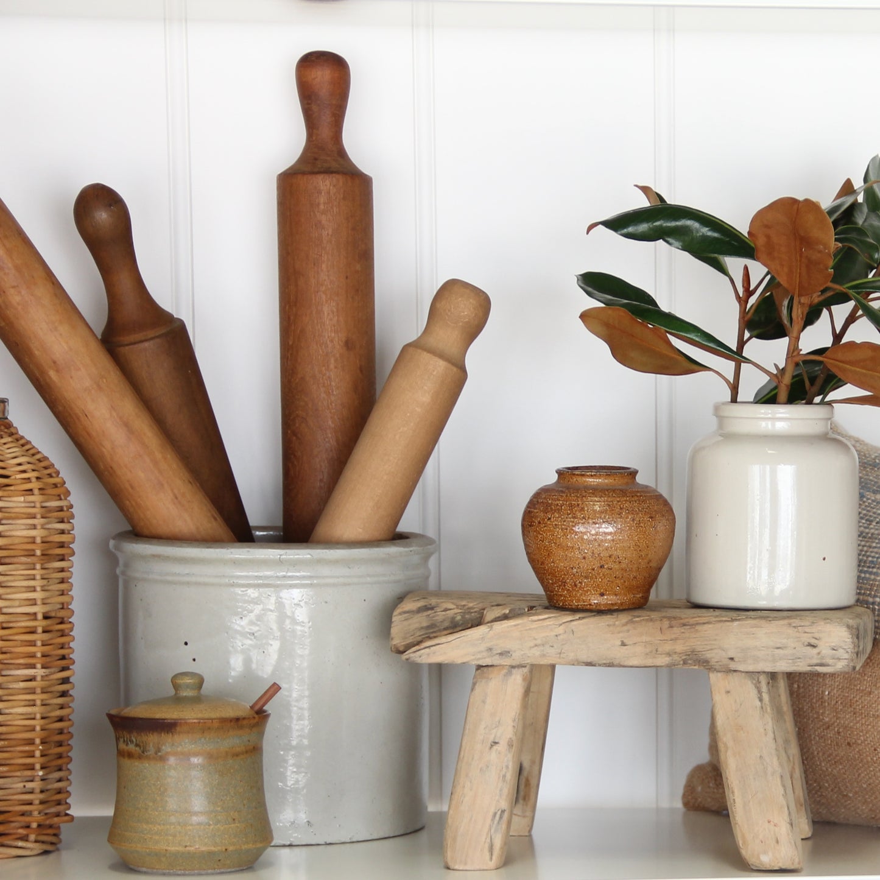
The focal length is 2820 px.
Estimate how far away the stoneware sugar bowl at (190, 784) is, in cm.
173.8
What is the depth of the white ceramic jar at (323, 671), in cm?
181.2
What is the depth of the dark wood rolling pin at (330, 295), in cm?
190.4
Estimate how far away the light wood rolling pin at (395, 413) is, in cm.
183.6
